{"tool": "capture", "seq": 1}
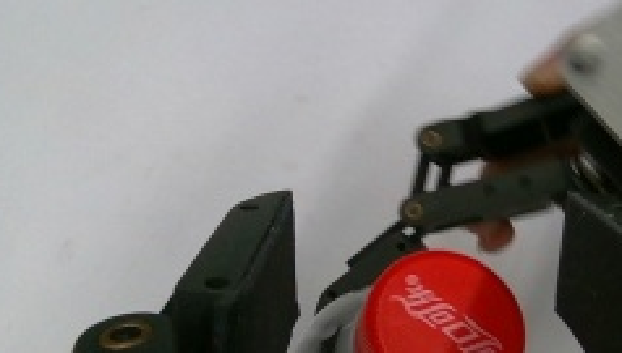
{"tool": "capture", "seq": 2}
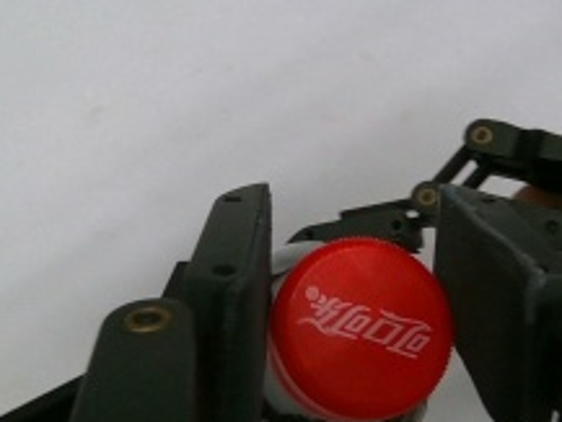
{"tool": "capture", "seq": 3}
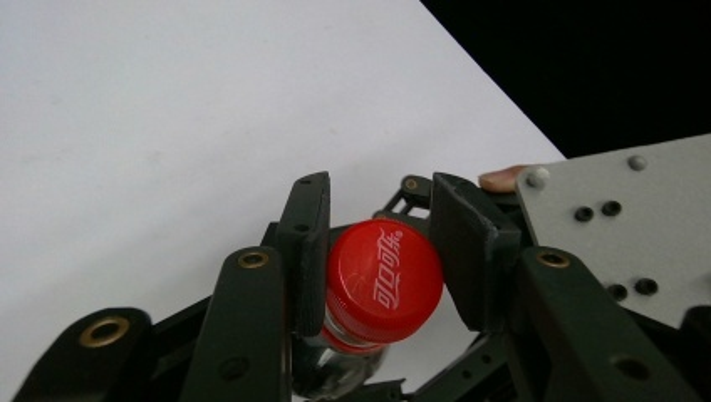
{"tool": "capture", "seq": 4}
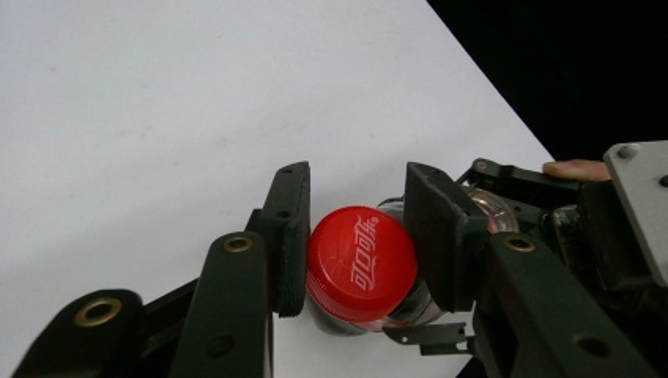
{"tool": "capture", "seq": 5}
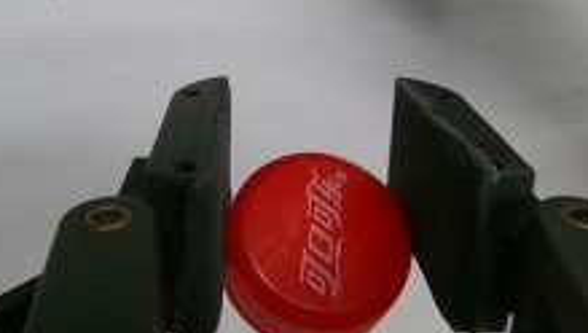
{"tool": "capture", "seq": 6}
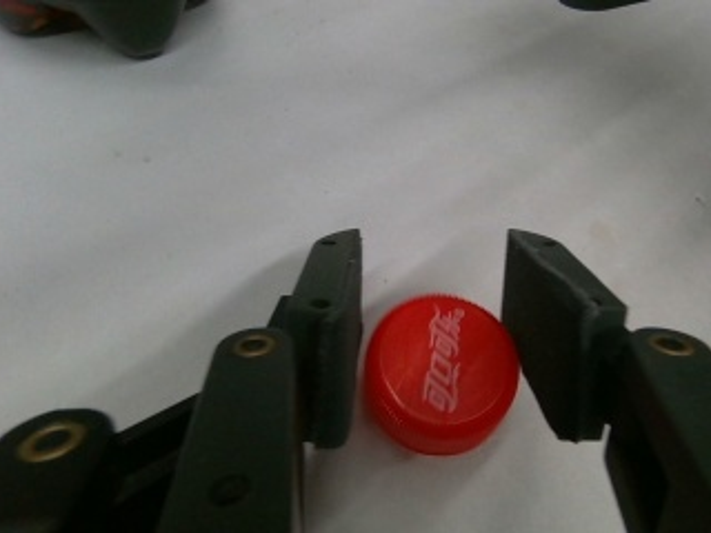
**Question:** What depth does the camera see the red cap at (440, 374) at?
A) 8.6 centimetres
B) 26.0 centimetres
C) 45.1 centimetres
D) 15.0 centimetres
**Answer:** A

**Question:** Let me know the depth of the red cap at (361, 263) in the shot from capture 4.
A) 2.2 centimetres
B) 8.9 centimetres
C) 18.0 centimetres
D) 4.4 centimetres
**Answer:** B

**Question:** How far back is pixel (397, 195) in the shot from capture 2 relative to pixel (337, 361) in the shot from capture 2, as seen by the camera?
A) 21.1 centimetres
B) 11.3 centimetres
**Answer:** A

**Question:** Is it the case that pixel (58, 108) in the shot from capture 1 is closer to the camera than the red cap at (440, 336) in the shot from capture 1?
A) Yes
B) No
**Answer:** B

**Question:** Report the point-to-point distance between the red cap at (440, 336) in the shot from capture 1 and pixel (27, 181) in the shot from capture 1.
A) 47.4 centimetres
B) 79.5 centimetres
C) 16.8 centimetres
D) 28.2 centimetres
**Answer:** D

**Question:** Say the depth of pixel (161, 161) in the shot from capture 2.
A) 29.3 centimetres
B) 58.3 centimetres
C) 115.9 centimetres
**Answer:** A

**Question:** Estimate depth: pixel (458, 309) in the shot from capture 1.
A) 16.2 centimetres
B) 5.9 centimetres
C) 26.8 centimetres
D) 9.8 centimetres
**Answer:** D

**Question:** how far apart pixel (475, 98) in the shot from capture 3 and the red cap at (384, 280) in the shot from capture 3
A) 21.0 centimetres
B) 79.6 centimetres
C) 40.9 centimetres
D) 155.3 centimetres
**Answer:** C

